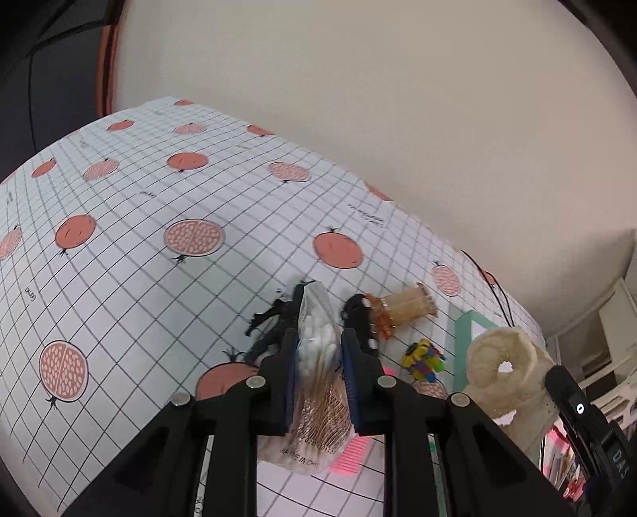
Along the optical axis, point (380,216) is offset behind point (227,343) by 0.197 m.
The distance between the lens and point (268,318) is 0.230 m.
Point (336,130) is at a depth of 0.459 m.
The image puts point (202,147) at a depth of 0.368 m.
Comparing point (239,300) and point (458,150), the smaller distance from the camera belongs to point (239,300).
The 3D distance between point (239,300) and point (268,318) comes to 0.034 m.
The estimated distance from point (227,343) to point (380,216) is 0.315 m.
